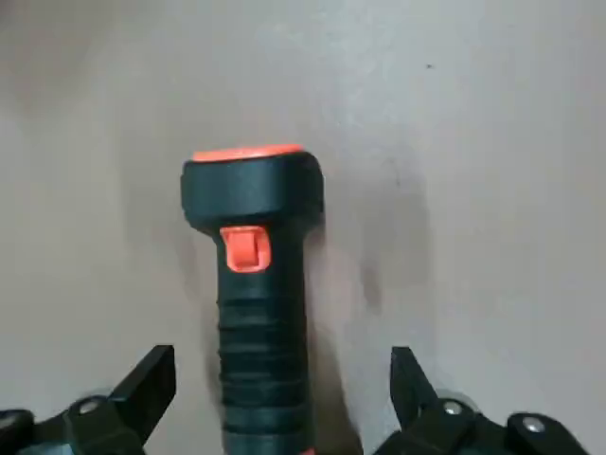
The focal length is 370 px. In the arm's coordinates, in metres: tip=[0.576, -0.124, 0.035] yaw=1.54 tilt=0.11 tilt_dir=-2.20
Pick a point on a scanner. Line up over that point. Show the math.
Scanner: at (252, 285)
Going straight down, the gripper lands at: (285, 351)
Error right in the picture ≈ -0.007 m
Error up in the picture ≈ 0.034 m
Picture right, in the arm's axes = (cos(yaw), sin(yaw)) = (cos(1.54), sin(1.54)) = (0.031, 1.000)
Picture up, in the arm's axes = (-sin(yaw), cos(yaw)) = (-1.000, 0.031)
Move = error right * picture right + error up * picture up = -0.007 * (0.031, 1.000) + 0.034 * (-1.000, 0.031) = (-0.034, -0.006) m
Target = tip + move = (0.576, -0.124) + (-0.034, -0.006) = (0.542, -0.130) m
Distance to move = sqrt((-0.034)^2 + (-0.006)^2) = 0.035 m
Lined up to begin with (within 0.02 m)? 0.035 >= 0.02, so no
